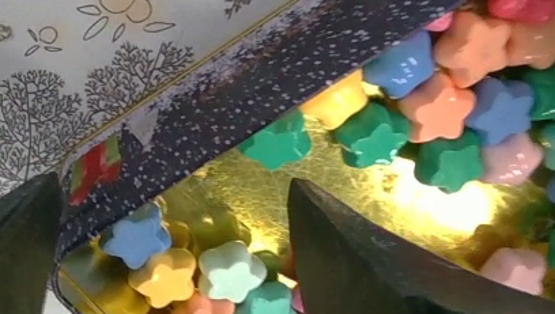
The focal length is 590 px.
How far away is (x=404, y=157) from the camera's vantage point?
0.718 ft

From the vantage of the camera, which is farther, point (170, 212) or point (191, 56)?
point (170, 212)

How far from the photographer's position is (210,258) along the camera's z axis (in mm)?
207

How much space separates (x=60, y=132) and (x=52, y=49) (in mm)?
29

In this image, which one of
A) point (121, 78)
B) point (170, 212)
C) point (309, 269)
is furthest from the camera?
point (170, 212)

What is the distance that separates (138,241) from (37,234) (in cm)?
6.8

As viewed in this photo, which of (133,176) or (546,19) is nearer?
(133,176)

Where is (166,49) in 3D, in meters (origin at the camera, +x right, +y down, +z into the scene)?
(-0.035, -0.034, 0.181)

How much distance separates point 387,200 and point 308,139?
5.5cm

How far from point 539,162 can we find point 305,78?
129 millimetres

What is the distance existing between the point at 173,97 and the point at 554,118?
0.429 ft

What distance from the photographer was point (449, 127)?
0.200 m

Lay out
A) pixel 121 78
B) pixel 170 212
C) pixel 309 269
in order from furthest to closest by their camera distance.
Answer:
1. pixel 170 212
2. pixel 121 78
3. pixel 309 269

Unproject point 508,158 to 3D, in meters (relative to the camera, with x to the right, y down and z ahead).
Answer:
(0.077, 0.000, 0.215)

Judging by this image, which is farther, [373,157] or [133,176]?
[373,157]

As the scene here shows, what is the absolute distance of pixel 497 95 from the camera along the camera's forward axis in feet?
0.654

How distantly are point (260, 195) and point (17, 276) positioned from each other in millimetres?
114

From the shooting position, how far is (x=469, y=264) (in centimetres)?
25.1

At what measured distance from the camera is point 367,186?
225 mm

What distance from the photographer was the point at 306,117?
197 millimetres

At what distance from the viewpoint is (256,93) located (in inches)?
5.82

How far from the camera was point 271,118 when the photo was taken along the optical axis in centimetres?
13.9

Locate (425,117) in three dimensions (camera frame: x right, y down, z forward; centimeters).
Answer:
(4.6, -1.3, 19.5)
